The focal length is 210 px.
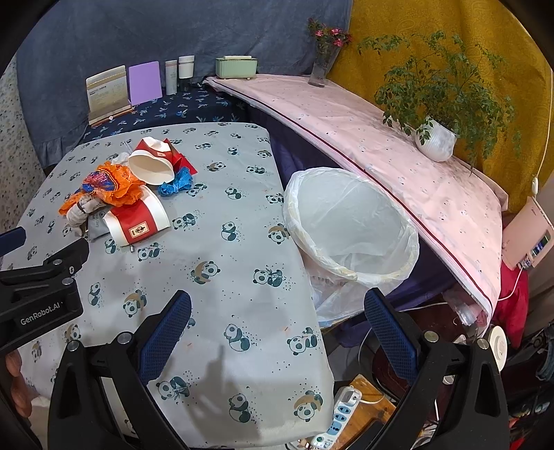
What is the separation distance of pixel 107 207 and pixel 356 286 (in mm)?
406

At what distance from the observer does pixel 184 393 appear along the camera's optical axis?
15.7 centimetres

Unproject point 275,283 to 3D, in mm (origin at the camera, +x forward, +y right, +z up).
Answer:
(256, -4, -62)

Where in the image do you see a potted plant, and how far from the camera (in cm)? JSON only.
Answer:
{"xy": [436, 138], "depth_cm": 52.0}

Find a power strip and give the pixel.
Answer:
(340,415)

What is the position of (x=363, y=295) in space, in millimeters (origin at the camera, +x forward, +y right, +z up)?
(288, 124, -92)

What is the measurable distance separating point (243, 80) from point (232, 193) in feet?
2.662

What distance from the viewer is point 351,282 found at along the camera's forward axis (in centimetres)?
27.2

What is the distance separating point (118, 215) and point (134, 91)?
901 millimetres

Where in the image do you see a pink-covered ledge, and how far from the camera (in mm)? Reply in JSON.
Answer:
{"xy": [381, 156], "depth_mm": 479}

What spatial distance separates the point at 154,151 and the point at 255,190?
190mm

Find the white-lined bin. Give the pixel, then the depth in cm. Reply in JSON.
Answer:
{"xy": [349, 221], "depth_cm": 48.7}

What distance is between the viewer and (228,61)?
72.8cm

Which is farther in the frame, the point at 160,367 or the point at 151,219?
the point at 151,219

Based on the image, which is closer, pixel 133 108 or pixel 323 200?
pixel 323 200

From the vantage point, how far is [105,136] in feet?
1.674

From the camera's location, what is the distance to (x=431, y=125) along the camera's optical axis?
50.6 centimetres

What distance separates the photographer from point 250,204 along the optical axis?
33.4 centimetres

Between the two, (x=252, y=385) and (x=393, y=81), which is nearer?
(x=252, y=385)

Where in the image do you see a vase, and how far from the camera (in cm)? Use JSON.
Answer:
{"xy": [320, 69], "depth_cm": 92.0}

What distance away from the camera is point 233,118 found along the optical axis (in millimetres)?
830

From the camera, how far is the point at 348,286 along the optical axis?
28.3 cm
